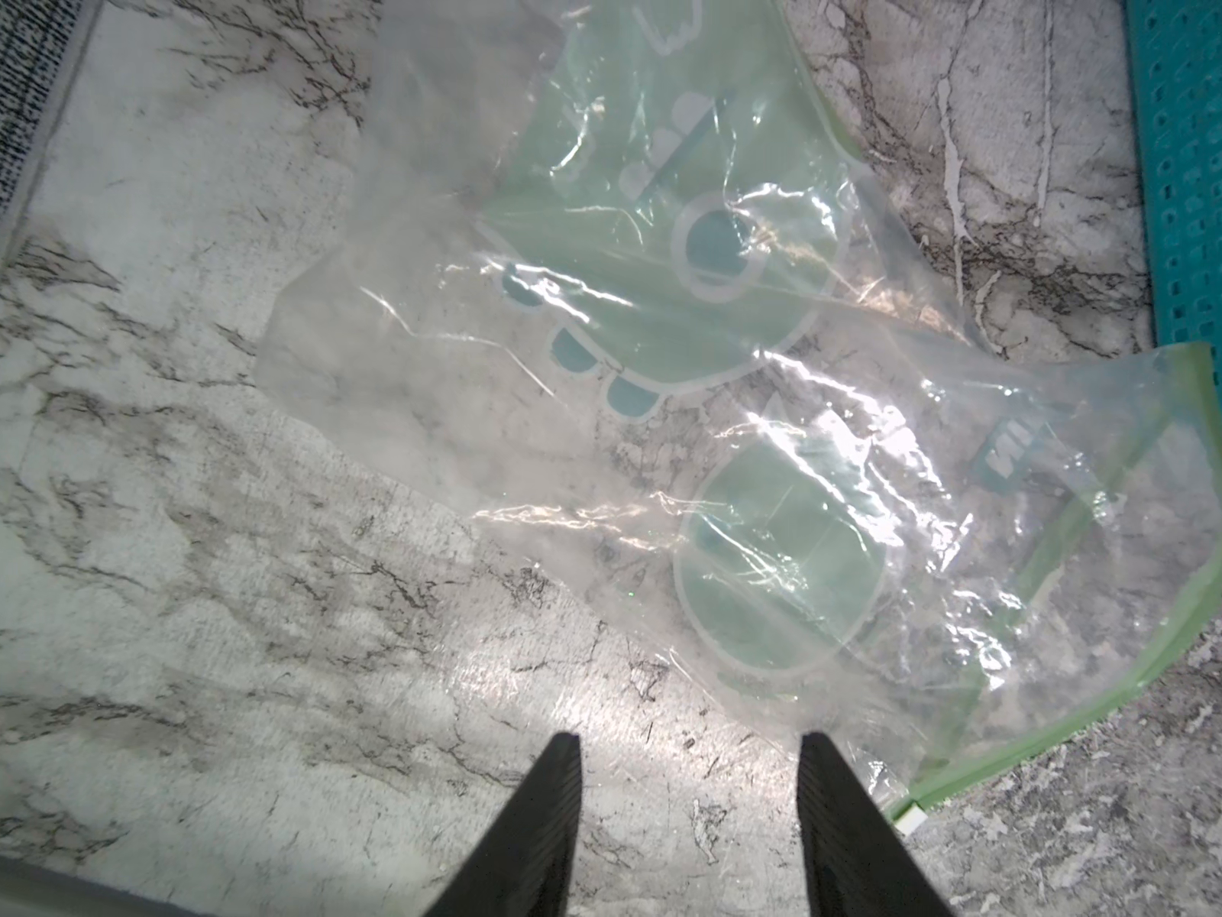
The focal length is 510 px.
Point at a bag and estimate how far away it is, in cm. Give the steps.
Location: (725, 397)
Edge pixels: (596, 608), (880, 188)
Apparent size = sqrt((880 - 596)^2 + (608 - 188)^2) = 507 px
Actual size ≈ 22.7 cm
Depth = focal length * actual size / apparent size = 510 * 22.7 / 507 = 22.8 cm
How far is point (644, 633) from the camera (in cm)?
24.0
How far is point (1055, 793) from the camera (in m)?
0.265
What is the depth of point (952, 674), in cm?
25.6
